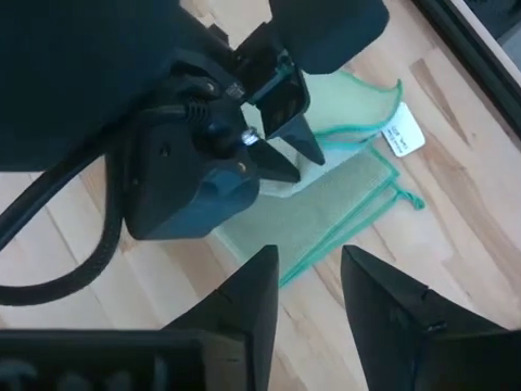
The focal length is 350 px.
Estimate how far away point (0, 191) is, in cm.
37.1
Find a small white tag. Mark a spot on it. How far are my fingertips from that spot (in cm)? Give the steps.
Where the fingertips would meet: pixel (309, 257), depth: about 10.9 cm
Small white tag: pixel (401, 130), depth: about 35.8 cm
Ahead = object depth - fingertip depth = 35.8 - 10.9 = 24.9 cm
Right of the fingertips: about 11.8 cm
Down from the fingertips: about -8.6 cm
Total distance = sqrt(ahead^2 + right^2 + down^2) = sqrt(24.9^2 + 11.8^2 + (-8.6)^2) = 28.9 cm
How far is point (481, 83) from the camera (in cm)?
36.1
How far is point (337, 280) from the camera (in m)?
0.344
